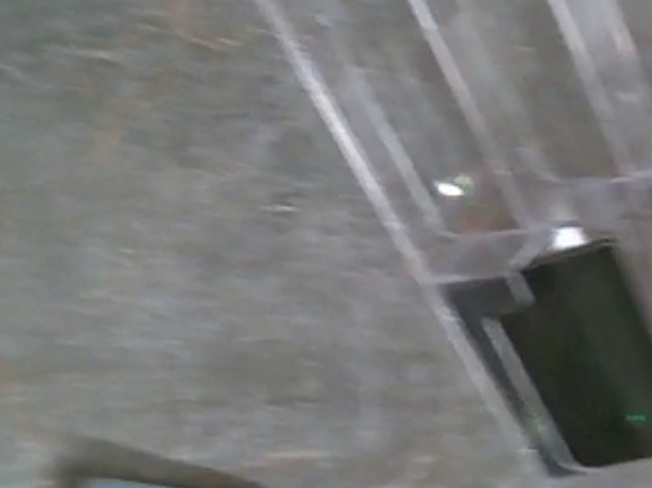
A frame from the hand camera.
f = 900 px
[request] Let me know the depth of the spot at x=430, y=309.
1. 27.3 centimetres 2. 44.7 centimetres
[reply] 1
[request] For this image, determine the depth of the spot at x=146, y=266.
1. 21.5 centimetres 2. 11.2 centimetres
[reply] 1
[request] In three-dimensional space, how far apart are the spot at x=64, y=94 and the spot at x=146, y=266?
1. 2.1 centimetres 2. 4.3 centimetres
[reply] 2
[request] Can you measure the spot at x=430, y=309 to the spot at x=369, y=82?
1. 4.6 centimetres 2. 7.1 centimetres
[reply] 2
[request] the spot at x=94, y=239 further from lens than the spot at x=355, y=239
1. Yes 2. No
[reply] 2
[request] Does the spot at x=485, y=439 fall at a range of less than 50 centimetres from the camera?
1. Yes 2. No
[reply] 1
